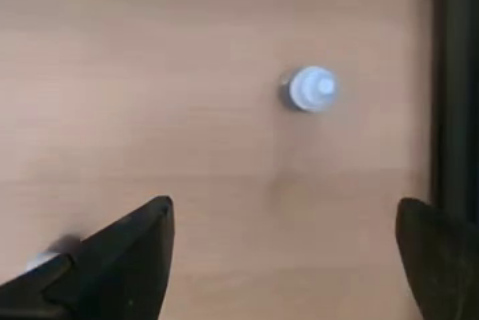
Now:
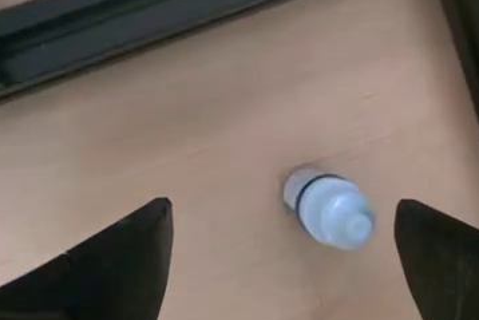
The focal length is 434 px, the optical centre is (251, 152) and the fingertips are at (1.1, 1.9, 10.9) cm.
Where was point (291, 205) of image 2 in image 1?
[284, 84]
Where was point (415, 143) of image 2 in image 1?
[384, 86]
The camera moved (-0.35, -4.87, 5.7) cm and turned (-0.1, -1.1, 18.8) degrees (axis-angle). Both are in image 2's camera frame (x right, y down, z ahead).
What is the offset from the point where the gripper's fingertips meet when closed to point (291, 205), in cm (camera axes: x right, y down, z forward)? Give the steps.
In image 1: (284, 84)
Lens distortion: small
Without the rotation = (284, 84) rotated by (0.1, 1.1, -18.8) degrees = (268, 75)
Parallax in y = 75 - 205 = -130 px
Pixels from centre = 75 - 152 = -77 px
Depth = (focal length * move down - pixels from centre * move ahead) / parallax = (434 * (-4.87) - (-77) * 5.7) / (-130) = (-2113.58 - (-438.9)) / (-130) = -1674.68 / (-130) = 12.9 cm
Right of the camera = (x - centre x) * depth / focal length = (291 - 251) * 12.9 / 434 = 1.2 cm
Down from the camera = (y - centre y) * depth / focal length = (205 - 152) * 12.9 / 434 = 1.6 cm
From the fingertips = (right, down, depth) - fingertips = (1.2, 1.6, 12.9) - (1.1, 1.9, 10.9) = (0.1, -0.3, 2.0) cm
Between the fingers? no
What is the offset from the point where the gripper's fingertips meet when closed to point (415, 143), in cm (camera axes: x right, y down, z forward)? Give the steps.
In image 1: (384, 86)
Lens distortion: small
Without the rotation = (384, 86) rotated by (0.1, 1.1, -18.8) degrees = (364, 44)
Parallax in y = 44 - 143 = -99 px
Pixels from centre = 44 - 152 = -108 px
Depth = (focal length * move down - pixels from centre * move ahead) / parallax = (434 * (-4.87) - (-108) * 5.7) / (-99) = (-2113.58 - (-615.6)) / (-99) = -1497.98 / (-99) = 15.1 cm
Right of the camera = (x - centre x) * depth / focal length = (415 - 251) * 15.1 / 434 = 5.7 cm
Down from the camera = (y - centre y) * depth / focal length = (143 - 152) * 15.1 / 434 = -0.3 cm
From the fingertips = (right, down, depth) - fingertips = (5.7, -0.3, 15.1) - (1.1, 1.9, 10.9) = (4.6, -2.2, 4.2) cm
Between the fingers? no
